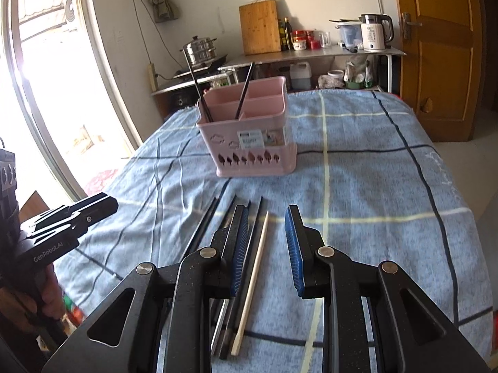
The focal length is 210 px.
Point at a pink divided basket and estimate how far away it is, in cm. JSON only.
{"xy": [255, 144], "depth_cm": 33.4}
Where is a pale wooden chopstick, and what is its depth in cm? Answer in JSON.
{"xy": [238, 337], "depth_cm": 15.8}
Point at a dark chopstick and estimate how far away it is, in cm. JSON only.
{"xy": [240, 106], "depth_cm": 29.5}
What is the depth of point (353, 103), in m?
0.519
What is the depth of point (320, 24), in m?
1.346
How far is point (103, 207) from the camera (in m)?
0.162
